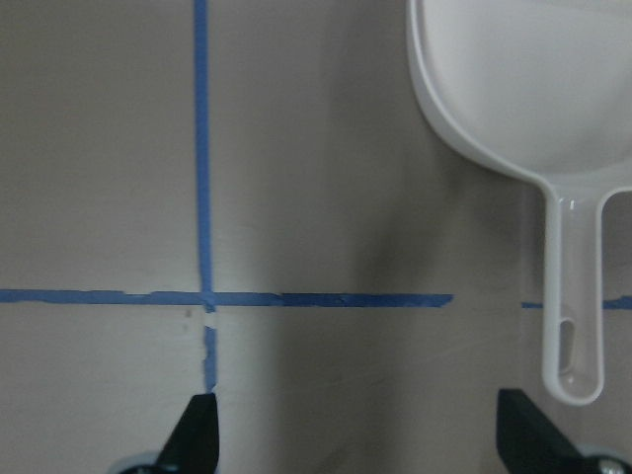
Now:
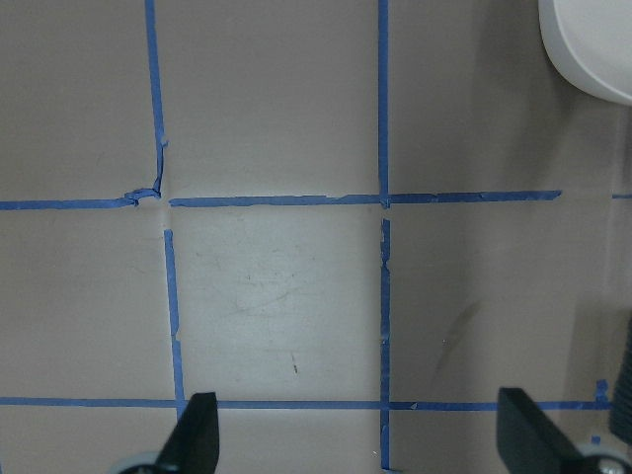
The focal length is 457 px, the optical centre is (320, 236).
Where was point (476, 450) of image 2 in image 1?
out of view
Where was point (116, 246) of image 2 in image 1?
hidden
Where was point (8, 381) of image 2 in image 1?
out of view
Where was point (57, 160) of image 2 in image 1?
out of view
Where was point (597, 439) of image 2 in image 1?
out of view
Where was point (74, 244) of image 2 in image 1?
out of view
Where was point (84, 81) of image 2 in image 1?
out of view
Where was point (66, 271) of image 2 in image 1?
out of view
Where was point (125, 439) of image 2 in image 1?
out of view
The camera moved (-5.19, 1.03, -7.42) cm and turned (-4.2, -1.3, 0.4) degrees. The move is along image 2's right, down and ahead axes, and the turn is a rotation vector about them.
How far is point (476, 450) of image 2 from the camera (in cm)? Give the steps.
In image 1: out of view, so can't triangulate
Estimated depth ≈ 52.6 cm
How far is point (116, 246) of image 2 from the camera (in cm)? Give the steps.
In image 1: hidden, so can't triangulate
Estimated depth ≈ 51.1 cm
